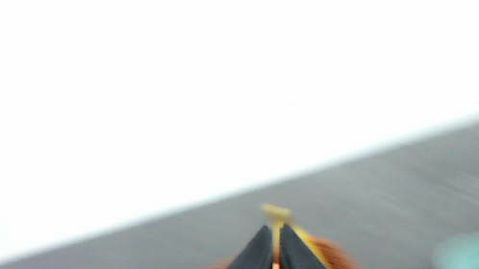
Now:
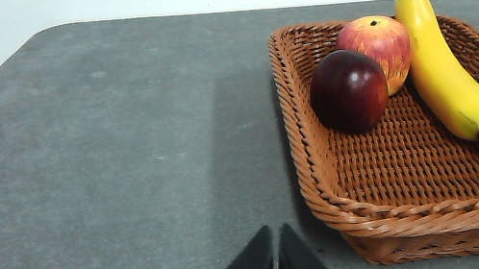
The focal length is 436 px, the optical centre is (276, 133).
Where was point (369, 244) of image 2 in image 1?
out of view
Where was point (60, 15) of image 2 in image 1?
out of view
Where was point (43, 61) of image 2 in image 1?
out of view
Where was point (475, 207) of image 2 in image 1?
out of view
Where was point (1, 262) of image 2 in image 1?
out of view
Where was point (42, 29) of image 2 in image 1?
out of view
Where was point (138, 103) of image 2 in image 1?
out of view
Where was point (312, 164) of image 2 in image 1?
out of view
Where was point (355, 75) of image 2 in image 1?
out of view
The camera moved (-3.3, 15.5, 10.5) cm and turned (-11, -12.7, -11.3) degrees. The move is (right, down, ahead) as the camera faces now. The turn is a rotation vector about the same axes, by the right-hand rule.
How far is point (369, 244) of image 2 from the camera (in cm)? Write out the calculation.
In image 1: out of view, so can't triangulate
Depth by eye ≈ 23.7 cm
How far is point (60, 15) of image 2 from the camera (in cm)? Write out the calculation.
In image 1: out of view, so can't triangulate
Depth by eye ≈ 65.5 cm
